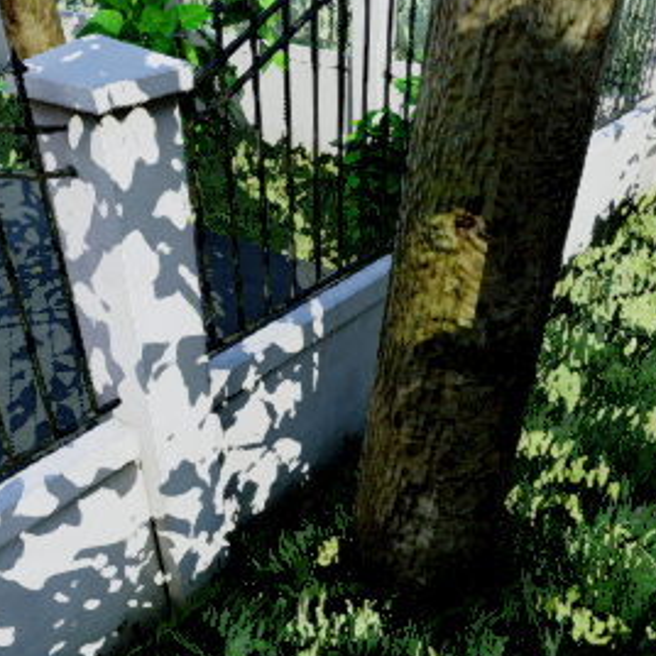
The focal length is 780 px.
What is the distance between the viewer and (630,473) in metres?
4.37

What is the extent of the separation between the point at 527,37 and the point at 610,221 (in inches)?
231

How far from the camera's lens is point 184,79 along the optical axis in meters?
2.89

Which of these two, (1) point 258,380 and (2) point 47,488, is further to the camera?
(1) point 258,380

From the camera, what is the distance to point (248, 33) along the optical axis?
339 cm

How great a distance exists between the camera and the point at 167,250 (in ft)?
10.0

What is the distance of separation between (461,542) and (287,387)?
1312 mm

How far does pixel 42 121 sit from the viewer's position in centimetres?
287

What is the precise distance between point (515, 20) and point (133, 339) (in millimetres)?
1667

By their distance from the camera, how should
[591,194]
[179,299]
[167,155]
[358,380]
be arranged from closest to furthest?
[167,155]
[179,299]
[358,380]
[591,194]

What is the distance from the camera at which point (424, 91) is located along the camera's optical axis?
296 centimetres

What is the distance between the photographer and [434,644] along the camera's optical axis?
3161 millimetres

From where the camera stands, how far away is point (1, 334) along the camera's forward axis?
21.9 feet

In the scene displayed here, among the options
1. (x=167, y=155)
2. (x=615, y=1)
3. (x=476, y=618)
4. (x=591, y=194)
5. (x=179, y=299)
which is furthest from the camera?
(x=591, y=194)

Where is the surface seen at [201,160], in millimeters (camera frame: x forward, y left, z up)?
(10532, 1564, 1944)

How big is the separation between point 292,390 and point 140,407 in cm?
116

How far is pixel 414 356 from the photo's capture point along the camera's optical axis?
3.10 meters

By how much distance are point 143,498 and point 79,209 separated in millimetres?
1268

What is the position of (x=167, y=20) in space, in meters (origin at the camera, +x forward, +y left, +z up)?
(7.83, 1.42, 2.60)

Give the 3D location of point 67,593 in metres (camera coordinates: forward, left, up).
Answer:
(3.20, 1.12, -1.14)

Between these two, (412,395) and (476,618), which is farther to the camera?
(476,618)

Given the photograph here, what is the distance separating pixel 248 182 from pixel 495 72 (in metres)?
7.51

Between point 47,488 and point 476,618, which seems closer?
point 47,488
